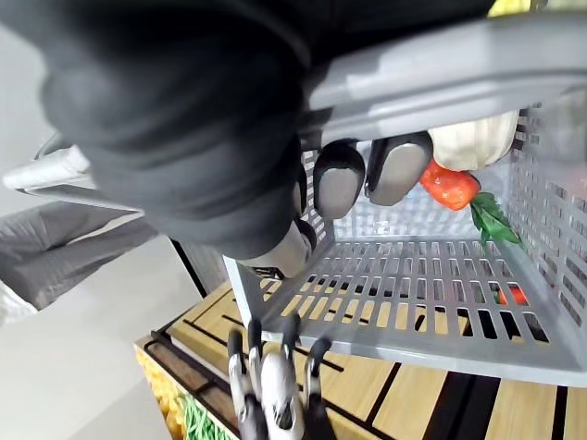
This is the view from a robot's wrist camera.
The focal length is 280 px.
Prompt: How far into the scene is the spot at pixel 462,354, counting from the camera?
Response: Approximately 224mm.

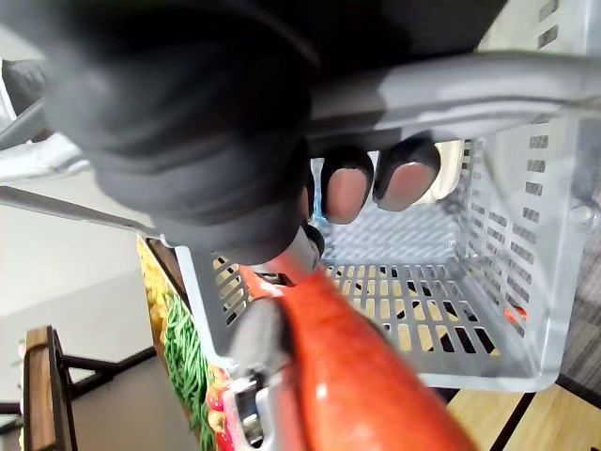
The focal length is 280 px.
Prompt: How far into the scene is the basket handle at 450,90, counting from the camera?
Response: Approximately 62mm.

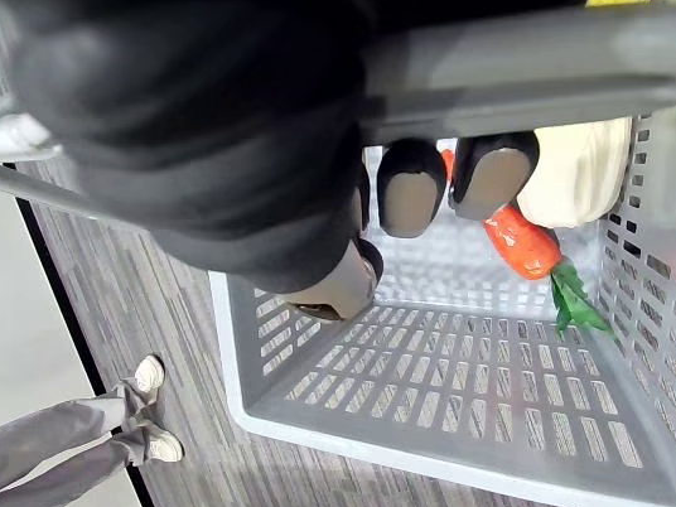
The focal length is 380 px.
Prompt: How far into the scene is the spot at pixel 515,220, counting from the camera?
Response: Approximately 307mm.

